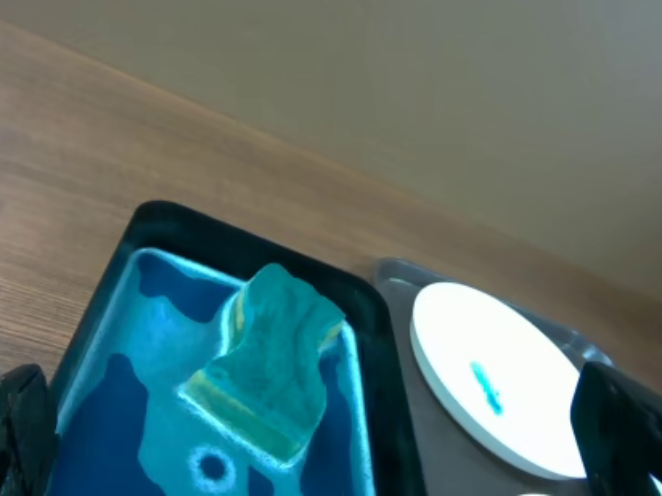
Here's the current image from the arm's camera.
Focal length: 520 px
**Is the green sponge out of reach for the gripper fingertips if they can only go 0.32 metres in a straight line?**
No

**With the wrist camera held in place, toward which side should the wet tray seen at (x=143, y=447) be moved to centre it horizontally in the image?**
Right

